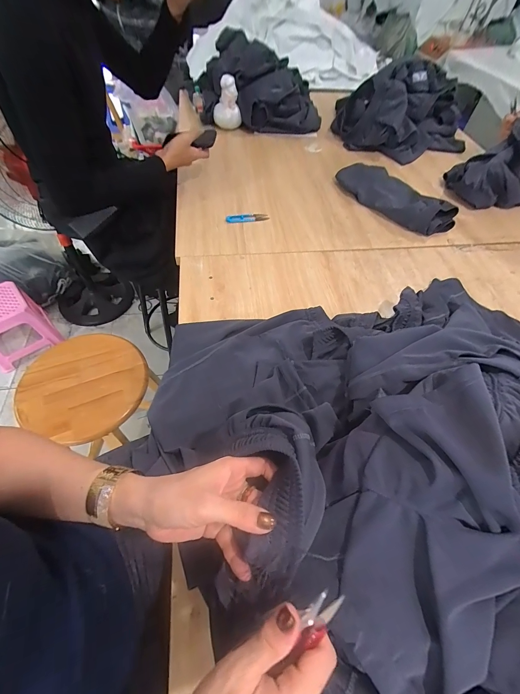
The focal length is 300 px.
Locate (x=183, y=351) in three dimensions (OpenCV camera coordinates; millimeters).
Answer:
(-142, 8, 551)

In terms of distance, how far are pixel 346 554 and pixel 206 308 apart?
48.7cm

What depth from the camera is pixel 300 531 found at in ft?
0.784

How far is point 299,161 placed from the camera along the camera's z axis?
101.5 cm

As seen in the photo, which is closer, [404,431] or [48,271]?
[404,431]

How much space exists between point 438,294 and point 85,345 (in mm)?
864

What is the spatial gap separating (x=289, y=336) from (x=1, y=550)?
46.5 cm

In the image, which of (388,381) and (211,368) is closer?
(388,381)

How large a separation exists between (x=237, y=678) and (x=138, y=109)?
1.920 m

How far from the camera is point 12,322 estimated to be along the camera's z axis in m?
1.229

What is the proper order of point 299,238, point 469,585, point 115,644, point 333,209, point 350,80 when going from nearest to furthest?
point 469,585 → point 115,644 → point 299,238 → point 333,209 → point 350,80

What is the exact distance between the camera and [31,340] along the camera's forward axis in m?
1.443

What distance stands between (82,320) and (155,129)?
993 millimetres

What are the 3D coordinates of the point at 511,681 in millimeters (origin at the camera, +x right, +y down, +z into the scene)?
(211, 281, 249)

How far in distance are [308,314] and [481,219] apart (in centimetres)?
67.8

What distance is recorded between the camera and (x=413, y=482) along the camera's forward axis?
300 millimetres

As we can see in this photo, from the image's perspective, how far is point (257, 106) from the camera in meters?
1.046

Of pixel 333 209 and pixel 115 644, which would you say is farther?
pixel 333 209

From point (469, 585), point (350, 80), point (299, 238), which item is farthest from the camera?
point (350, 80)

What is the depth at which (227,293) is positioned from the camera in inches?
26.26

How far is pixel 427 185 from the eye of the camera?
98.9 cm

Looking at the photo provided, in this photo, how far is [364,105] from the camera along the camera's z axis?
3.352ft

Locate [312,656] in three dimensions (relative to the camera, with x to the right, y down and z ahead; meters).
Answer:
(0.037, 0.215, 0.206)
